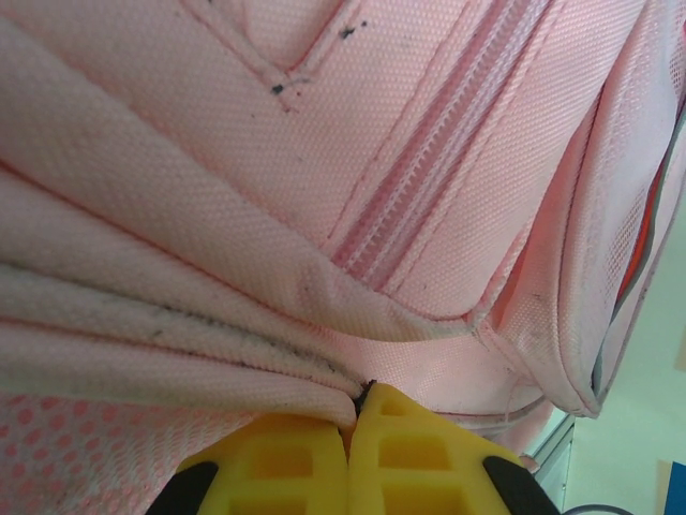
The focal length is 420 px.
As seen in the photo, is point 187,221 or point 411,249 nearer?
point 187,221

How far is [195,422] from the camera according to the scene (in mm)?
82

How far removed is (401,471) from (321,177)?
4.8 cm

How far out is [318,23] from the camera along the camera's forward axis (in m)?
0.065

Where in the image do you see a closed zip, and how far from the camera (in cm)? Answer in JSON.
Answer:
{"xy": [429, 182], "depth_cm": 8.2}

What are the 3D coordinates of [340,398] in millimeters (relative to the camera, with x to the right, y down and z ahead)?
(-1, 27, 80)

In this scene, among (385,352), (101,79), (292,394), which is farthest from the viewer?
(385,352)

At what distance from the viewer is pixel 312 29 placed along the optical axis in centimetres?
6.5

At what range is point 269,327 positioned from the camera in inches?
2.90

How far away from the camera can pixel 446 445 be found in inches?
2.66

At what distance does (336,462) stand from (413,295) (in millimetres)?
37

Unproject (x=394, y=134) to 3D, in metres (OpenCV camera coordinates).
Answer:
(0.009, -0.022, 0.077)

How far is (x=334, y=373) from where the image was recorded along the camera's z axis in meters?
0.085

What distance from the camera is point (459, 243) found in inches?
3.58

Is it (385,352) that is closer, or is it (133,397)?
(133,397)

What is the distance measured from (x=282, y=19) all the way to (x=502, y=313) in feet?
0.341

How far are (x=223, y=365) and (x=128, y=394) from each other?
0.56 inches

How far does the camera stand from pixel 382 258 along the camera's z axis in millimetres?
82
